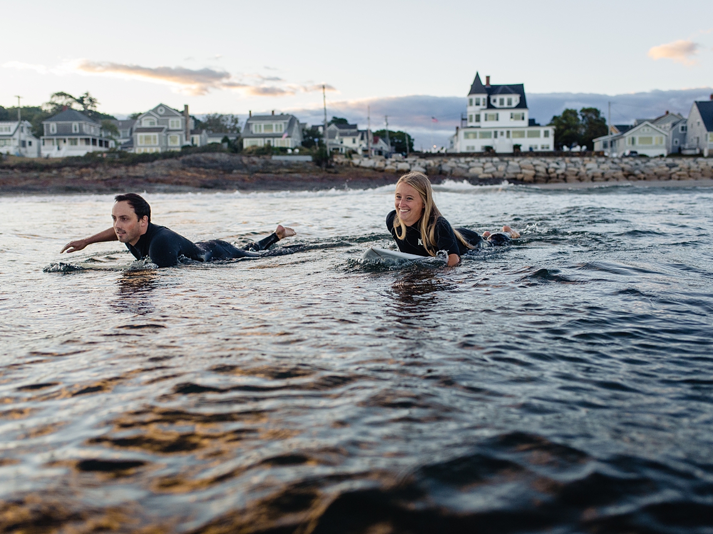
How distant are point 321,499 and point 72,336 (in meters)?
3.12

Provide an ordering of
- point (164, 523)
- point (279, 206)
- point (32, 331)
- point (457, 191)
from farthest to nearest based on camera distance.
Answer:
point (457, 191) > point (279, 206) > point (32, 331) > point (164, 523)

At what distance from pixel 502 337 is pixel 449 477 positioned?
81.4 inches

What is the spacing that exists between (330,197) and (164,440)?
95.8 ft

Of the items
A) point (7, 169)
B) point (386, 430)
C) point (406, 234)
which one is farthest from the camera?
point (7, 169)

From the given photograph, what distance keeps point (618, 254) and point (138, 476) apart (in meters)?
7.90

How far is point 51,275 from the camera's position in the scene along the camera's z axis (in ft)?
24.8

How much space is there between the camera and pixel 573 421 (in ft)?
8.73

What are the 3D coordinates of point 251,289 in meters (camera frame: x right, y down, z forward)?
(-1.24, 0.27, 6.38)

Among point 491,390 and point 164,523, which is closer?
point 164,523

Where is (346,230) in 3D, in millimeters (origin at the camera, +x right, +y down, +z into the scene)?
(-251, -918, 13616)

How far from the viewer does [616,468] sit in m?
2.25

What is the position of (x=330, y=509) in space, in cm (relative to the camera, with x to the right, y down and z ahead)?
(-9, 89, 200)

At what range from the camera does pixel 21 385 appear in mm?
3256

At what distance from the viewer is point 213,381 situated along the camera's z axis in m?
3.28

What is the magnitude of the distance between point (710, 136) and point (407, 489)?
9283cm

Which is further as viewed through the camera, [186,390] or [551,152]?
[551,152]

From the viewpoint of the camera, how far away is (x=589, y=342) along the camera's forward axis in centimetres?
395

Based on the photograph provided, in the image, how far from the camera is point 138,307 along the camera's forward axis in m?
5.36

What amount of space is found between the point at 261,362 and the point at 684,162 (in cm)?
5754

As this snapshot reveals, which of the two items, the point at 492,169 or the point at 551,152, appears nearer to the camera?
the point at 492,169

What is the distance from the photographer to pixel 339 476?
7.25 ft

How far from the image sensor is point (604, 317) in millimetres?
4655
